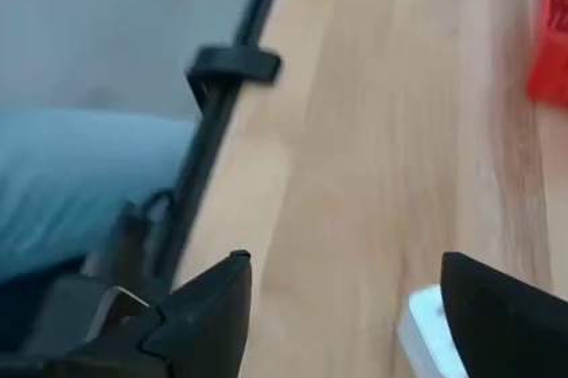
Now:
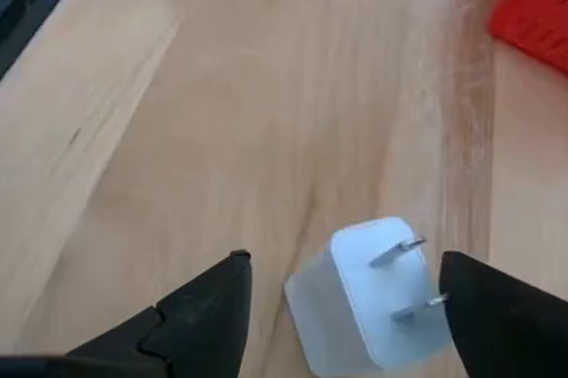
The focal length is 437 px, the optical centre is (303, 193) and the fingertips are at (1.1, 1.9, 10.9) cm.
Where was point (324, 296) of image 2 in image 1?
[414, 336]
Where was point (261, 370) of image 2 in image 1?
out of view
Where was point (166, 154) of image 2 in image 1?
[301, 251]
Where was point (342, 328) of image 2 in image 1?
[429, 356]
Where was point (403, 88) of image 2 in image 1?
[460, 164]
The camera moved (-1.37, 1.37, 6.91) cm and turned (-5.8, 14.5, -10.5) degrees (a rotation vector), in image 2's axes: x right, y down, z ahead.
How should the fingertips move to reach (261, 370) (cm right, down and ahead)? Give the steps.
Match in image 1: out of view, so can't triangulate
Estimated depth ≈ 12.6 cm
Right of the camera = (x - centre x) · depth / focal length = (261 - 303) · 12.6 / 437 = -1.2 cm
Down from the camera = (y - centre y) · depth / focal length = (370 - 193) · 12.6 / 437 = 5.1 cm
From the fingertips = (right, down, depth) - fingertips = (-1.2, 5.1, 12.6) - (1.1, 1.9, 10.9) = (-2.3, 3.2, 1.7) cm
Between the fingers? no
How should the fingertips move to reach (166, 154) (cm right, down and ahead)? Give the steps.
Match in image 1: (301, 251)
Lens distortion: small
With the camera's turn undone = (301, 251) rotated by (5.8, -14.5, 10.5) degrees = (182, 196)
Disparity in y = 196 - 154 = 42 px
Pixels from centre = 196 - 193 = 3 px
Depth = (focal length · move down - pixels from centre · move ahead) / disparity = (437 · 1.37 - 3 · 6.91) / 42 = (598.69 - 20.73) / 42 = 577.96 / 42 = 13.8 cm
Right of the camera = (x - centre x) · depth / focal length = (166 - 303) · 13.8 / 437 = -4.3 cm
Down from the camera = (y - centre y) · depth / focal length = (154 - 193) · 13.8 / 437 = -1.2 cm
From the fingertips = (right, down, depth) - fingertips = (-4.3, -1.2, 13.8) - (1.1, 1.9, 10.9) = (-5.4, -3.1, 2.9) cm
Between the fingers? no
